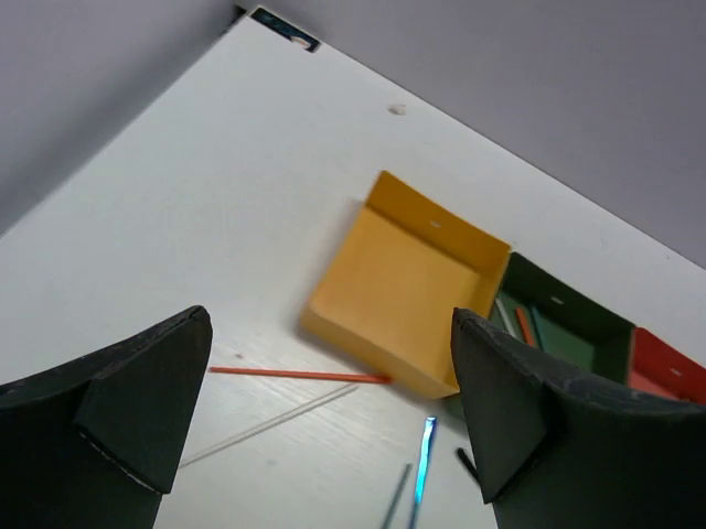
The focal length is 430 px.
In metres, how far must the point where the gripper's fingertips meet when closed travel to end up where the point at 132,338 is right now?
0.063

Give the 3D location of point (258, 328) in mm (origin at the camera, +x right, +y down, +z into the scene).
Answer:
(-89, 63, 451)

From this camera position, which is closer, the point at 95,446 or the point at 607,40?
the point at 95,446

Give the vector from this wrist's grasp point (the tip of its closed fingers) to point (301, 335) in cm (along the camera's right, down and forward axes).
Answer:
(-4.0, 5.4, 31.2)

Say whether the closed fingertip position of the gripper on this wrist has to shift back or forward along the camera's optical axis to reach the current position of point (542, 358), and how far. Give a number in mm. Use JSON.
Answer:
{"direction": "back", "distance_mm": 53}

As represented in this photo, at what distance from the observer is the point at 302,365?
448 mm

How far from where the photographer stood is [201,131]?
0.534 m

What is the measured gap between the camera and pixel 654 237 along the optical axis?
0.714 meters

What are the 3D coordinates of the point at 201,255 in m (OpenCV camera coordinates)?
(-0.155, -0.015, 0.467)

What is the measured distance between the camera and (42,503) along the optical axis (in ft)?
0.231

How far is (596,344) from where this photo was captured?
0.570 meters

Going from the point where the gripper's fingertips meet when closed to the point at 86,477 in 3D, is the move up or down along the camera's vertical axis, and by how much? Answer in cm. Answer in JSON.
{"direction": "down", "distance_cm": 2.2}

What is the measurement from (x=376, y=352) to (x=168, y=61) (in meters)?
0.477

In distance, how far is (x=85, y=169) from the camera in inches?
18.45

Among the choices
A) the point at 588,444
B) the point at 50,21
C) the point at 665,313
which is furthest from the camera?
the point at 665,313

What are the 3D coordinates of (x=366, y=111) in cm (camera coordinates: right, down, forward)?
(3.2, -23.0, 63.4)

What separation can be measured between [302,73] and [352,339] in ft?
1.354

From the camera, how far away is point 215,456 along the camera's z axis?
0.389 m

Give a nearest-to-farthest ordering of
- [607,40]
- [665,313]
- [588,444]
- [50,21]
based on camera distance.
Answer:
[588,444] → [50,21] → [607,40] → [665,313]

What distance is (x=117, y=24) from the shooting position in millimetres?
463

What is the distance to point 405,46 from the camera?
0.630 metres

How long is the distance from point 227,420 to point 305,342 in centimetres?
10.8

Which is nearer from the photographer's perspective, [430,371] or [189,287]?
[189,287]

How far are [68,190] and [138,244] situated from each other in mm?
95

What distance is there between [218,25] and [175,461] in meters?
0.702
